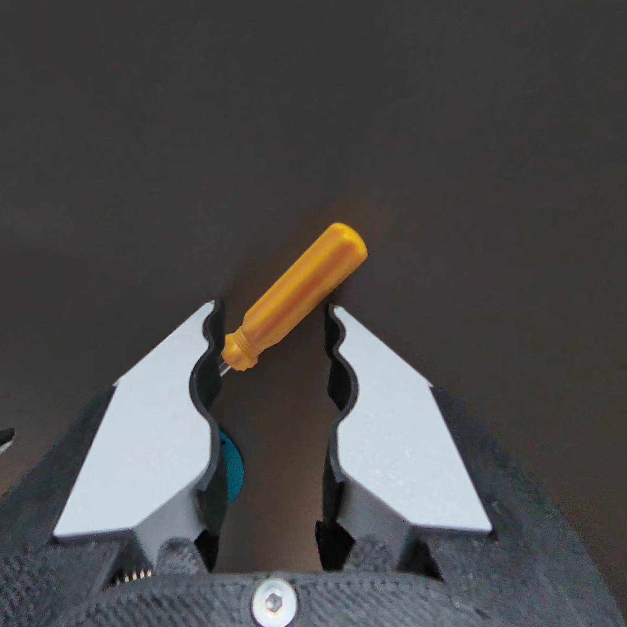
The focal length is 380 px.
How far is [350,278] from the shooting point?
0.153 m

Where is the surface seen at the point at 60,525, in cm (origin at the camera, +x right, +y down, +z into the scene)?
(-4.3, 3.5, 5.7)

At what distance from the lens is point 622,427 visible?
0.632 feet

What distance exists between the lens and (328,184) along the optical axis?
13.8 cm

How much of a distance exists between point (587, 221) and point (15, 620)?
189 mm

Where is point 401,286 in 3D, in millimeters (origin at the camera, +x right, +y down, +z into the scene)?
(34, -10, 156)

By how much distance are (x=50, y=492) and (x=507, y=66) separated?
0.540 ft

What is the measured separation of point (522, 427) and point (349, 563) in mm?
164

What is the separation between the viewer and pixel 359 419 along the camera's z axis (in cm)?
8.3

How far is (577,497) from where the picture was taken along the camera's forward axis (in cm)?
21.2

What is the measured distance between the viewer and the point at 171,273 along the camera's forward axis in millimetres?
147

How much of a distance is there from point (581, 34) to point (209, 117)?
0.114 metres

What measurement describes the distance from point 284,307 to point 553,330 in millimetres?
115

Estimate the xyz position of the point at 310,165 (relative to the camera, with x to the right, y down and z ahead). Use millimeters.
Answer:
(-2, -50, 135)

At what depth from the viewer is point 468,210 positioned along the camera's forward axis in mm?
145

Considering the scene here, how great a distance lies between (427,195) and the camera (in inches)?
5.59

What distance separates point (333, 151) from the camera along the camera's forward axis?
13.3cm

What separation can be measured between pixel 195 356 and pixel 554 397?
0.167 m
